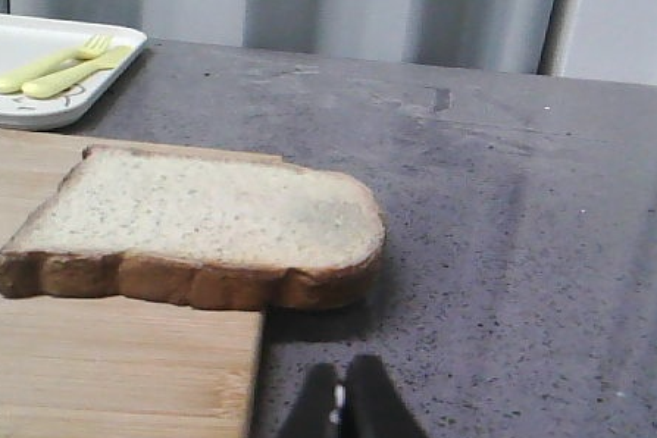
[request] Should the TCP slide left or right to align with the top slice seen at (184, 230)?
[reply] The answer is left.
